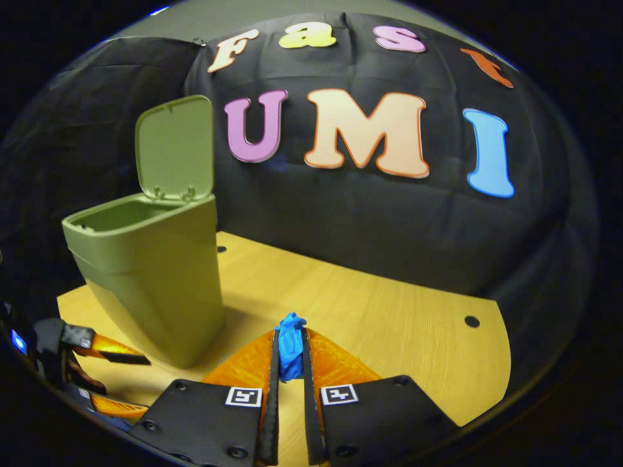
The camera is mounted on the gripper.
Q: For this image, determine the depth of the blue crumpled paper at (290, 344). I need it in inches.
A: about 4.2 in
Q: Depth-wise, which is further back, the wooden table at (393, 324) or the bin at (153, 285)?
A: the wooden table
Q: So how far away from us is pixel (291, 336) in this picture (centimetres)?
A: about 11.5 cm
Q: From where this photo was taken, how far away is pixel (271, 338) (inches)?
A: about 4.5 in
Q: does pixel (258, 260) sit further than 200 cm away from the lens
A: no
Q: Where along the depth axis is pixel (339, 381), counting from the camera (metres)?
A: about 0.067 m
